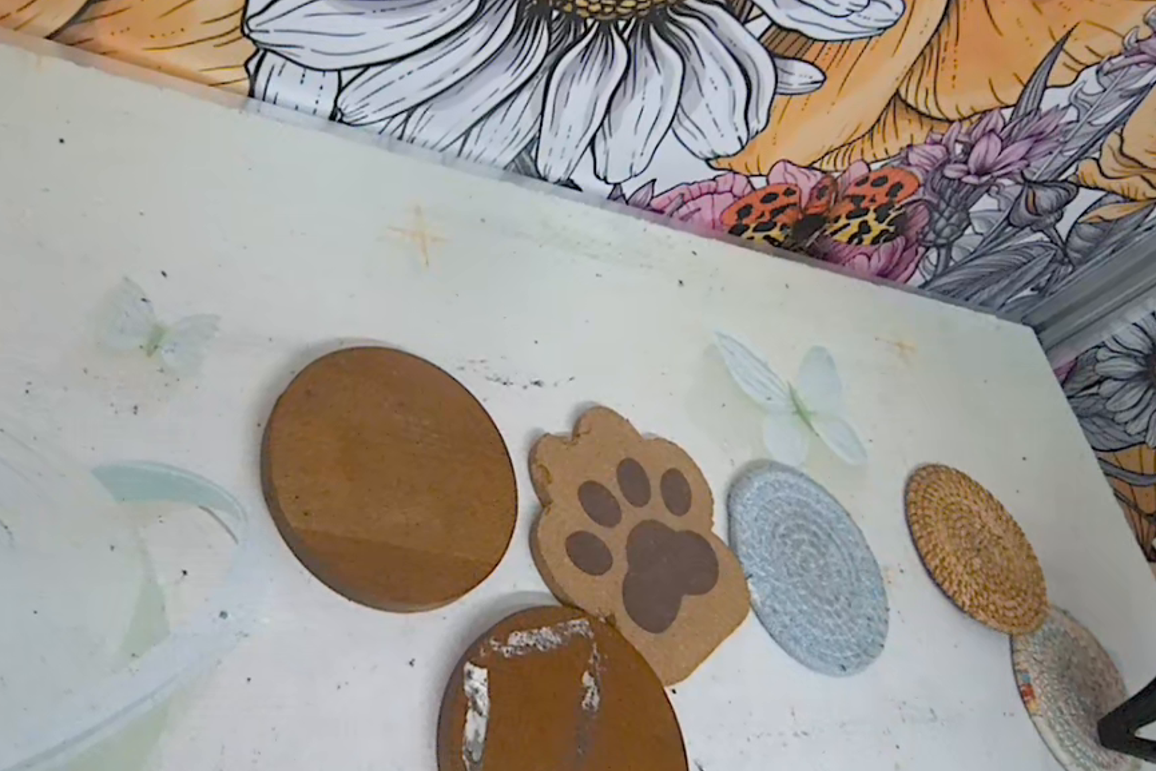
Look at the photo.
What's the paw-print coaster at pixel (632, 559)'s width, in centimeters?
approximately 12.5 cm

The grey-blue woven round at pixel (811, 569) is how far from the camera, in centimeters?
approximately 47.4 cm

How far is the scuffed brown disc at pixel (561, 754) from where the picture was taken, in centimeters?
approximately 34.8 cm

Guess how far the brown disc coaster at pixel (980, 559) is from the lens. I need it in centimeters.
approximately 56.0 cm

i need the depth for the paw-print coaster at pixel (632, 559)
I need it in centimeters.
approximately 41.9 cm

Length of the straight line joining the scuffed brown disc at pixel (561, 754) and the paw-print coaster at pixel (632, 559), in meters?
approximately 0.101 m

